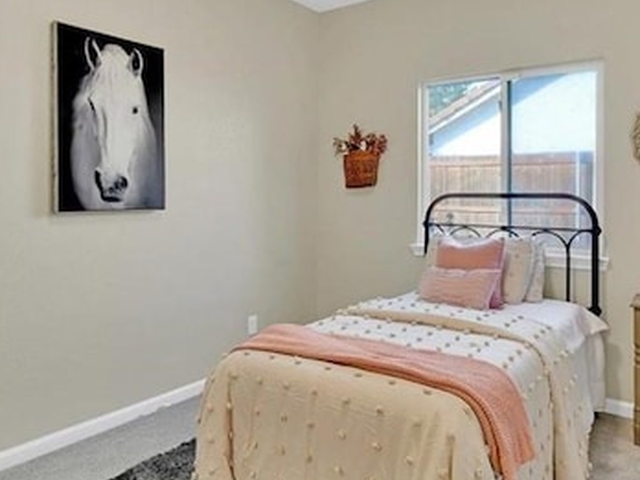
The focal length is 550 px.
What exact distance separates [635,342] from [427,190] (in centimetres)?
164

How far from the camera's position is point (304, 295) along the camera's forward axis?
4.40m

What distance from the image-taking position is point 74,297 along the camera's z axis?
285 cm

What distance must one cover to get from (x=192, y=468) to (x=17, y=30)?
2.18 meters

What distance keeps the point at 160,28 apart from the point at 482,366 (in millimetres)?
2532

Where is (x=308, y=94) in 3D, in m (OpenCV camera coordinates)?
(-0.09, -1.17, 4.31)

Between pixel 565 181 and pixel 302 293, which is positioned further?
pixel 302 293

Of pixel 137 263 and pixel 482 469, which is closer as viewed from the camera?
pixel 482 469

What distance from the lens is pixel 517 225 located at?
3.57 metres

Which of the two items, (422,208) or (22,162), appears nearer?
(22,162)

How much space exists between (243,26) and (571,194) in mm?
2411

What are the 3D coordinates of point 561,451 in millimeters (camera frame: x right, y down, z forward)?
(949, 819, 2260)

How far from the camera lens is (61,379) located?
284 cm

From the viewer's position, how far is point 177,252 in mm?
3370

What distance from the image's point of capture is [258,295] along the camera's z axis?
13.1ft

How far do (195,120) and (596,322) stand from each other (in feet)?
8.54

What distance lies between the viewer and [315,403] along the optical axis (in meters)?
1.93

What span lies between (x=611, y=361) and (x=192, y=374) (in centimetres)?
248

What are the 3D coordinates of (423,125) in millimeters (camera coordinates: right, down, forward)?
(752, -833, 3925)

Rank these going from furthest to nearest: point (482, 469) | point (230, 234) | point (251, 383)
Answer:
point (230, 234) > point (251, 383) > point (482, 469)

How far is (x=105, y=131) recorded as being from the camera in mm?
2859

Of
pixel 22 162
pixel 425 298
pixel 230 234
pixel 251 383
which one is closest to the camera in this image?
pixel 251 383

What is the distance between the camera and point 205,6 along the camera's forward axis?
340cm
